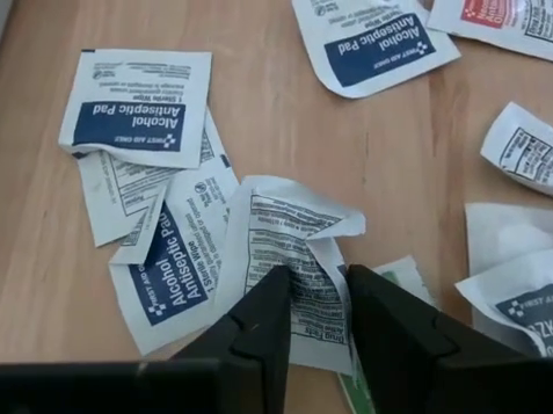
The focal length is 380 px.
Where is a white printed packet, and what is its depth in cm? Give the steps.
Pixel: (135, 114)
Edge pixels: (70, 95), (205, 112)
Apparent size = √((205 − 70)² + (112 − 95)²) = 136 px
Physical size ≈ 5.2 cm
Depth = focal length × physical size / apparent size = 380 × 5.2 / 136 = 14.5 cm
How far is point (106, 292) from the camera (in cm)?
11.8
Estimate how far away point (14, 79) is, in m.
0.144
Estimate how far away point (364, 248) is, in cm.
11.8
